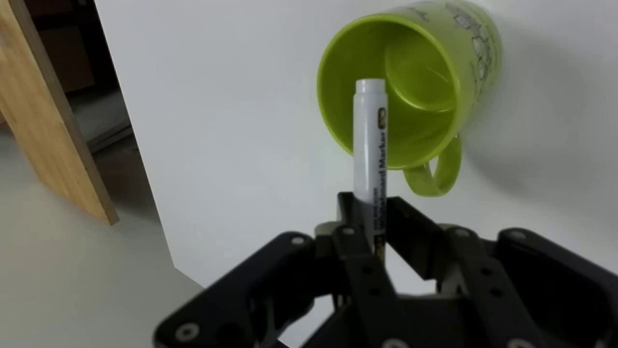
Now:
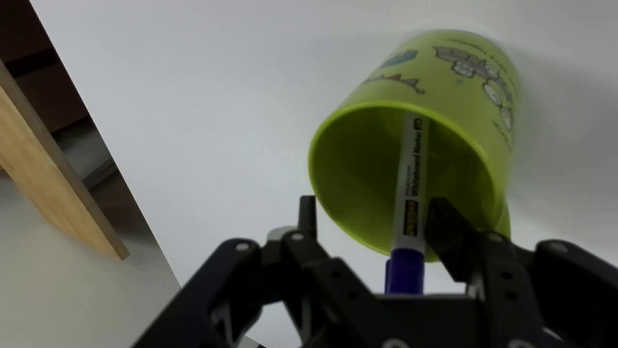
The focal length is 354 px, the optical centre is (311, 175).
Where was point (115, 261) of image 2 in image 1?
[104, 226]
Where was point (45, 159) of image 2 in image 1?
[53, 113]
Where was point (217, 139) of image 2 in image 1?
[232, 94]
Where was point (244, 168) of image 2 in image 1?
[253, 125]
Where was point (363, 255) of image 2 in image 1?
hidden
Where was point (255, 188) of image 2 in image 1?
[260, 146]
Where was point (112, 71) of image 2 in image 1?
[144, 22]
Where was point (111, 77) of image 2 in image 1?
[142, 27]
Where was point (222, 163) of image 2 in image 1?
[233, 119]
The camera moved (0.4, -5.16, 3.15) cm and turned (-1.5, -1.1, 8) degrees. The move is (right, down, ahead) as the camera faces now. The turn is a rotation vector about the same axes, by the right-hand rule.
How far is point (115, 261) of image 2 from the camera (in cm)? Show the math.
In image 1: (104, 226)
Lens distortion: small
With the camera's turn undone = (104, 226) rotated by (1.5, 1.1, -8) degrees = (122, 243)
Shift in y = 243 − 261 = -18 px
Pixels from centre = 243 − 175 = 68 px
Depth = (focal length × move down − pixels from centre × move ahead) / shift = (354 × (-5.16) − 68 × 3.15) / (-18) = (-1826.64 − 214.2) / (-18) = -2040.84 / (-18) = 113.4 cm
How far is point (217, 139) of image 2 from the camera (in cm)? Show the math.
In image 1: (232, 94)
Lens distortion: small
With the camera's turn undone = (232, 94) rotated by (1.5, 1.1, -8) degrees = (227, 96)
Shift in y = 96 − 139 = -43 px
Pixels from centre = 96 − 175 = -79 px
Depth = (focal length × move down − pixels from centre × move ahead) / shift = (354 × (-5.16) − (-79) × 3.15) / (-43) = (-1826.64 − (-248.85)) / (-43) = -1577.79 / (-43) = 36.7 cm
